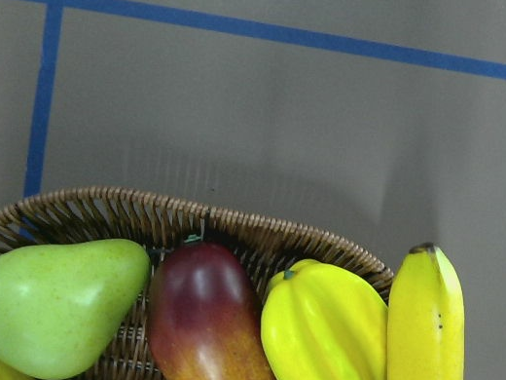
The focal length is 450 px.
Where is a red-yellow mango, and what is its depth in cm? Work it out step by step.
Position in the image: (206, 343)
Endpoints: (153, 359), (258, 333)
Size in the image = √((258 - 153)² + (359 - 333)²) = 108 px
Real size ≈ 5.8 cm
Depth = focal length × real size / size in the image = 450 × 5.8 / 108 = 24.2 cm
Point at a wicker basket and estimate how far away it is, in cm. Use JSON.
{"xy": [232, 232], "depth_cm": 26.1}
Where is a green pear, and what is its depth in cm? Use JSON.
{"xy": [56, 303], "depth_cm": 22.1}
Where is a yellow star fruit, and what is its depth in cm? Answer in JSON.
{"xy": [323, 343], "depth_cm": 23.1}
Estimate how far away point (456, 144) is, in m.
0.307
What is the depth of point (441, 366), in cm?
21.7
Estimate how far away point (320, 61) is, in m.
0.296
